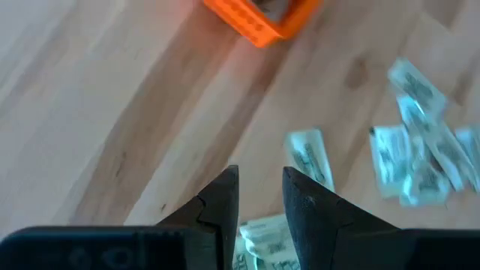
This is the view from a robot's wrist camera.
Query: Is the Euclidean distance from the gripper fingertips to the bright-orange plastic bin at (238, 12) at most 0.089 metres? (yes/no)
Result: No.
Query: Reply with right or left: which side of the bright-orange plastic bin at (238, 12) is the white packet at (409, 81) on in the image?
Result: Right.
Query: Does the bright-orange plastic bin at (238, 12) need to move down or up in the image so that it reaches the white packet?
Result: Down.
